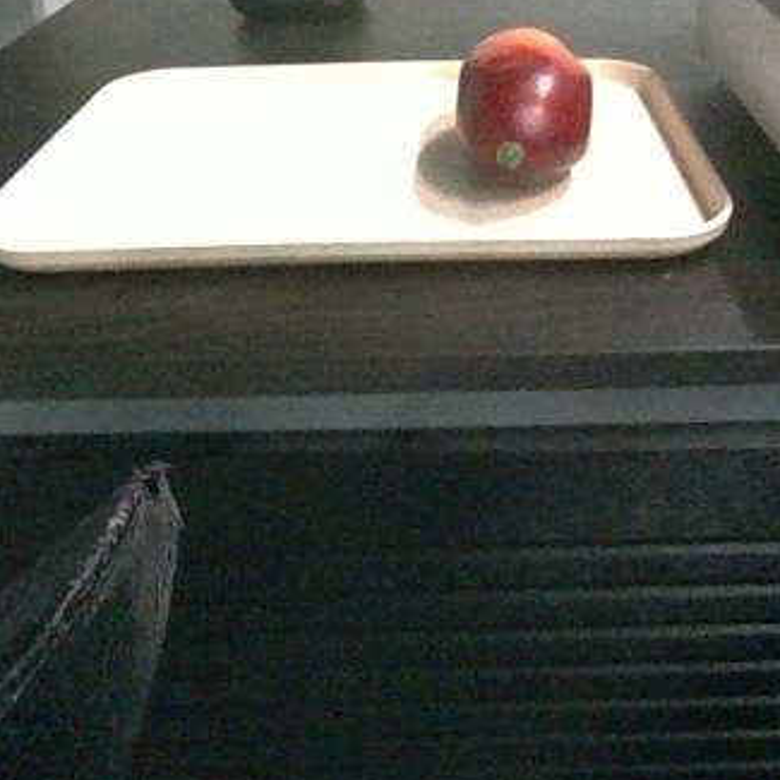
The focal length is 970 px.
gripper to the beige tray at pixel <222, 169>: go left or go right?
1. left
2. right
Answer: 1
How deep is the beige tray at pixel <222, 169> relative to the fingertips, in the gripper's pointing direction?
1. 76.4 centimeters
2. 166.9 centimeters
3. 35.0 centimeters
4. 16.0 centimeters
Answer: 3
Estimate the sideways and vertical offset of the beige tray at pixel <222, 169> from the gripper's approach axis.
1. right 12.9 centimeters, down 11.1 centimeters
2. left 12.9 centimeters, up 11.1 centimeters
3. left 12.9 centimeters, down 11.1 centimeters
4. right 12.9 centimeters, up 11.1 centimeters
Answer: 3
